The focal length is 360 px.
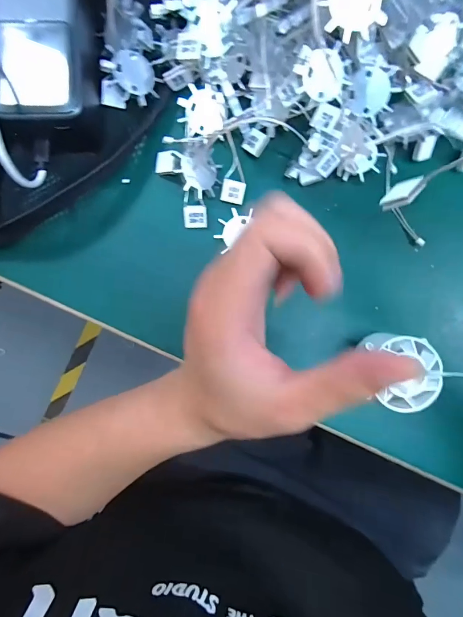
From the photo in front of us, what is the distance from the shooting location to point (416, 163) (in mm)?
266

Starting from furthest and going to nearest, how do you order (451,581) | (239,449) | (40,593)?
(451,581) → (239,449) → (40,593)

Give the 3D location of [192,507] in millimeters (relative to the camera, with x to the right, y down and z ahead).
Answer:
(-37, 190, 342)

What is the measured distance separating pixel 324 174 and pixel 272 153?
1.71 inches

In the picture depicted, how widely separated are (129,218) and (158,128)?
2.74 inches

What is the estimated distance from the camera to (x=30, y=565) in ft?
0.721

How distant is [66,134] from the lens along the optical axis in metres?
0.247

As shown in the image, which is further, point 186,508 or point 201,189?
point 186,508

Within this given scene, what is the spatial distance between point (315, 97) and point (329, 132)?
0.95 inches

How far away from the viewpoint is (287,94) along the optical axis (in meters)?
0.242

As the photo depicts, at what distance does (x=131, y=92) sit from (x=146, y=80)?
0.015 m

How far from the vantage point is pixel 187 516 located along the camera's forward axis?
0.333 m

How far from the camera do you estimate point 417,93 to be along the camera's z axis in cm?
24.0

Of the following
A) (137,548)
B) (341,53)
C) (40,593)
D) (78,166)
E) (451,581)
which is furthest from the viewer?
(451,581)

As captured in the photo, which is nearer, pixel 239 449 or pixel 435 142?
pixel 435 142

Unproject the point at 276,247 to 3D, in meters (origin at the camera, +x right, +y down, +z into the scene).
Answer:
(0.018, -0.025, 0.144)

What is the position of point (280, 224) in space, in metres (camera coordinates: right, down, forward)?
(0.020, -0.034, 0.146)

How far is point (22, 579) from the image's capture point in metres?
0.209

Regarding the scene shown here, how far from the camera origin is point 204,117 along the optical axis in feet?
0.848

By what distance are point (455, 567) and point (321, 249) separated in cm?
181.7

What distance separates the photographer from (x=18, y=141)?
0.255 m

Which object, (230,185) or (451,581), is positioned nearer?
(230,185)

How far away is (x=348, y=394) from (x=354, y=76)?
218 millimetres
